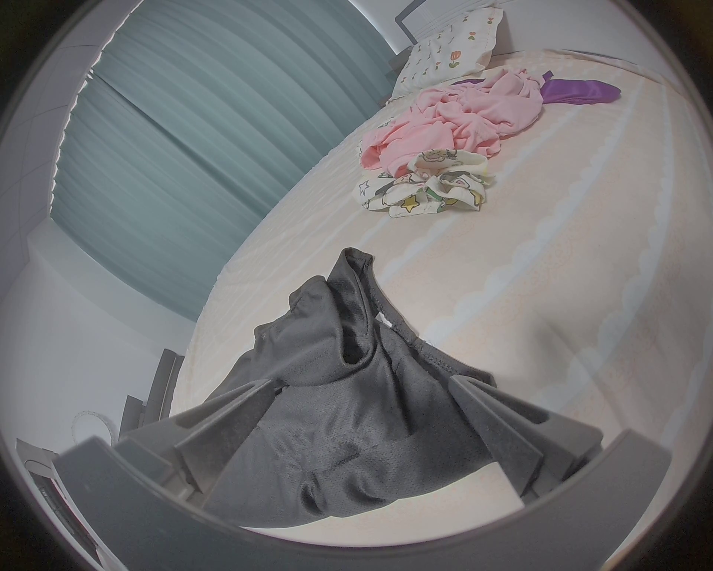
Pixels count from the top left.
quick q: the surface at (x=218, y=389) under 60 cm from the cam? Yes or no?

Yes

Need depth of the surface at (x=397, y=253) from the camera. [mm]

Depth: 189 mm.

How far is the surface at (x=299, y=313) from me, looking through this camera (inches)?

Roughly 8.4 in.

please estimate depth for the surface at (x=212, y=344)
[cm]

Depth: 46.2 cm.

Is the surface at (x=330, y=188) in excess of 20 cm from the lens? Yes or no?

Yes

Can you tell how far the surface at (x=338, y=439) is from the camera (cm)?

It's roughly 10.9 cm from the lens.

